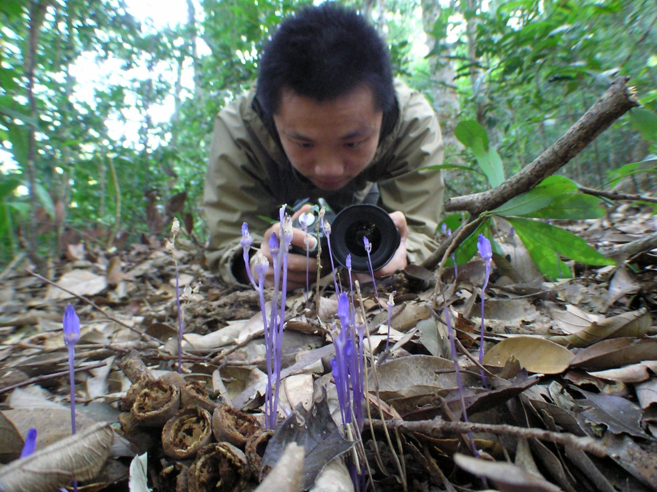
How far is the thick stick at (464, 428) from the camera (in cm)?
15.2
